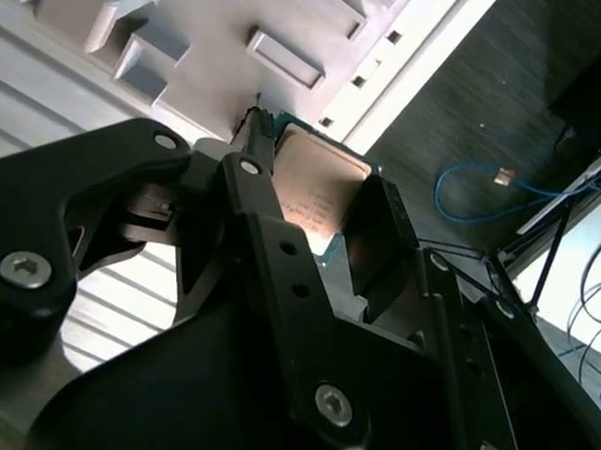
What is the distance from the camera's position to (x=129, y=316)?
49.2 cm

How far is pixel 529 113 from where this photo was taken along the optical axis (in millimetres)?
1265

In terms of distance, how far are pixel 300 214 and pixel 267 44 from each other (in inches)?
8.38

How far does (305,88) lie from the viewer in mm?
343

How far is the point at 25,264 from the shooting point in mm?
67

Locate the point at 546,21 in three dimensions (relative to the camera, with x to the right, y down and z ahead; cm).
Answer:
(58.1, -48.1, 113.2)

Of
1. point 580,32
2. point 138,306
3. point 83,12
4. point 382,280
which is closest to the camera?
point 382,280

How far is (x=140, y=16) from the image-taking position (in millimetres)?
325

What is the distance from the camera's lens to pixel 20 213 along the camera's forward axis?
7.3 cm

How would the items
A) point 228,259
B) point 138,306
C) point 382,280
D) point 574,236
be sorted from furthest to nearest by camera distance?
point 574,236 > point 138,306 > point 382,280 > point 228,259

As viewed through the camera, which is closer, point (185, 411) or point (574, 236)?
point (185, 411)

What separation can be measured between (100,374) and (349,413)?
0.110 ft

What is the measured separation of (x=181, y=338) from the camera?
0.240 feet

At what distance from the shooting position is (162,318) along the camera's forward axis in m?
0.494

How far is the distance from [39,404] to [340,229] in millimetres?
110

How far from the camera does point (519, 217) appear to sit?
4.751 feet

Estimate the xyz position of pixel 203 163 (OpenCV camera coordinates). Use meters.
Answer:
(-0.024, -0.015, 0.117)

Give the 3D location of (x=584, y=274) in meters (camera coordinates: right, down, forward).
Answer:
(0.794, 0.138, 1.383)

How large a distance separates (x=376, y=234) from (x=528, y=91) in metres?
1.270

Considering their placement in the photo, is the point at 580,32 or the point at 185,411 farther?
the point at 580,32

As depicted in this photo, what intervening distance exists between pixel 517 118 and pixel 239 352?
1.361 m

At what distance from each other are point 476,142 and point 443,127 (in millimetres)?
106

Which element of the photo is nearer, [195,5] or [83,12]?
[83,12]
